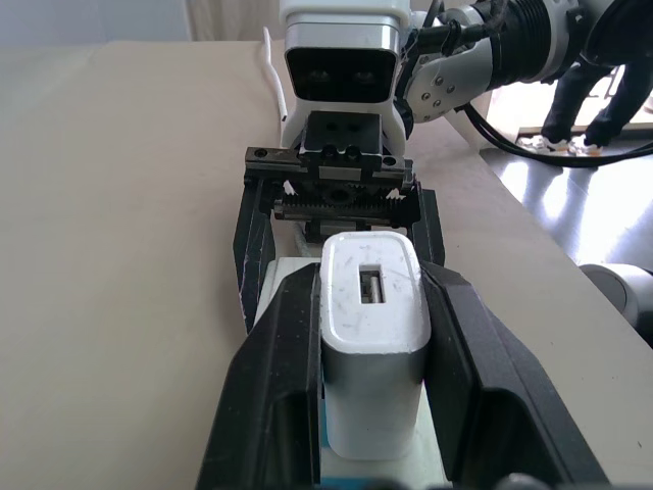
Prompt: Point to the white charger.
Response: (371,347)

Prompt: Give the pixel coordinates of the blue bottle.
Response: This photo doesn't show any blue bottle.

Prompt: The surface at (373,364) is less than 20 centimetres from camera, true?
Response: yep

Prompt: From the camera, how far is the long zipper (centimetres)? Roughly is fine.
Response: I can't spot any long zipper.

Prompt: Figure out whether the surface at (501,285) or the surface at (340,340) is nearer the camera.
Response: In this photo, of the surface at (340,340) and the surface at (501,285), the one closer to the camera is the surface at (340,340).

